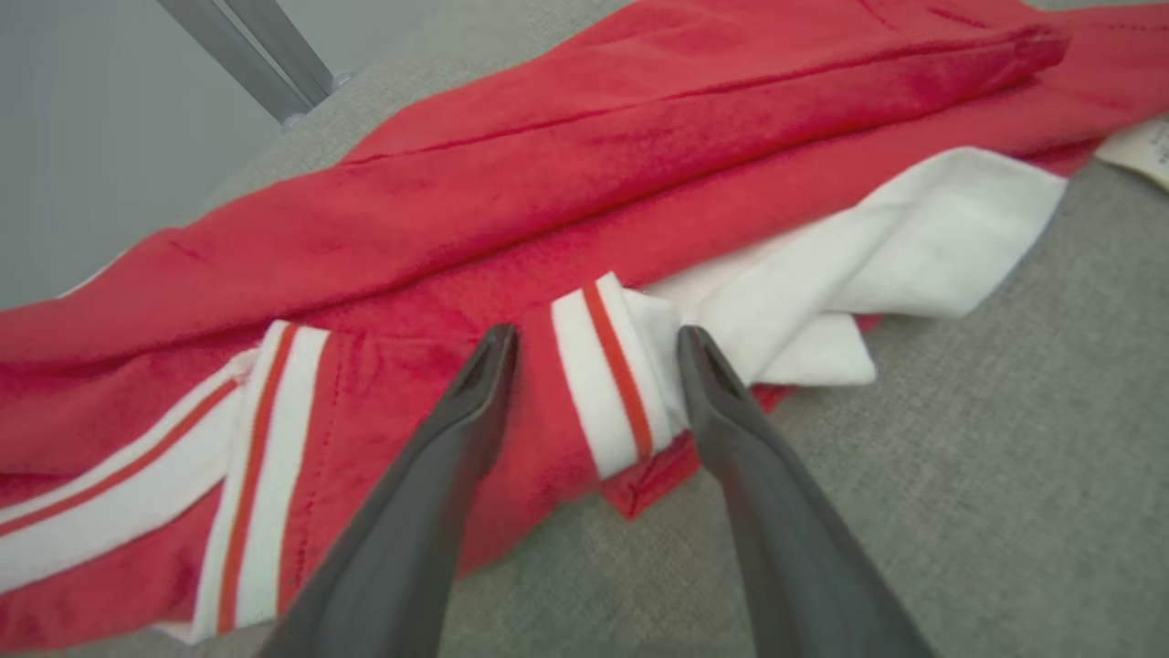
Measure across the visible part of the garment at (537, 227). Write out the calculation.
Physical size: about 12.4 cm
Endpoints: (472, 84), (659, 494)
Size in the image = sqrt((659 - 472)^2 + (494 - 84)^2) = 451 px
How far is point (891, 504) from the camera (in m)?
0.098
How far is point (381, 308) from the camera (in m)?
0.117
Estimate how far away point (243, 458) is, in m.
0.093
